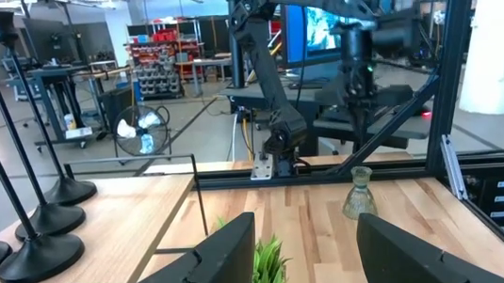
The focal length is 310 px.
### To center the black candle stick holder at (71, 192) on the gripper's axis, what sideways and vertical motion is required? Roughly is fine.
0.29 m to the left / 0.11 m down

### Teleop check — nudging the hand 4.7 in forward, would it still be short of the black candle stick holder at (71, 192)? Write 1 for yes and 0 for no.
1

